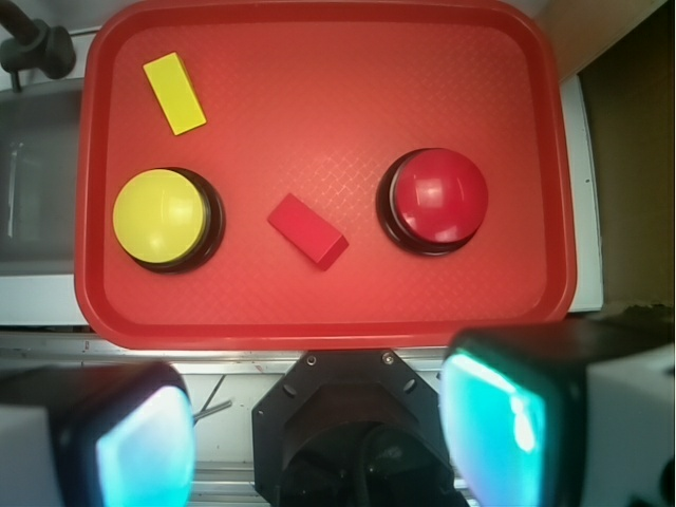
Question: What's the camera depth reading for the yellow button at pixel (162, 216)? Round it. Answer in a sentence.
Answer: In camera coordinates, the yellow button at pixel (162, 216) has a depth of 25 cm.

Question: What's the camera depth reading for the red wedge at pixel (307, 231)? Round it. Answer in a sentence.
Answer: In camera coordinates, the red wedge at pixel (307, 231) has a depth of 27 cm.

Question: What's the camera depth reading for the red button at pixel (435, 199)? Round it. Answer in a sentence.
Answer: In camera coordinates, the red button at pixel (435, 199) has a depth of 25 cm.

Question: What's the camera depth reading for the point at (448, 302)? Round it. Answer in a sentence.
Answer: In camera coordinates, the point at (448, 302) has a depth of 29 cm.

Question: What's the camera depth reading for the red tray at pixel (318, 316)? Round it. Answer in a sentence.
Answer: In camera coordinates, the red tray at pixel (318, 316) has a depth of 28 cm.

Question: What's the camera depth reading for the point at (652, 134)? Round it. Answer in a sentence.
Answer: In camera coordinates, the point at (652, 134) has a depth of 24 cm.

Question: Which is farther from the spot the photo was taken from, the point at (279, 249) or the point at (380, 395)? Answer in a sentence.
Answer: Of the two, the point at (279, 249) and the point at (380, 395), the farther is the point at (279, 249).

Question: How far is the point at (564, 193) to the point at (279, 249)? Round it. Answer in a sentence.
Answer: The distance separating the point at (564, 193) and the point at (279, 249) is roughly 24 cm.

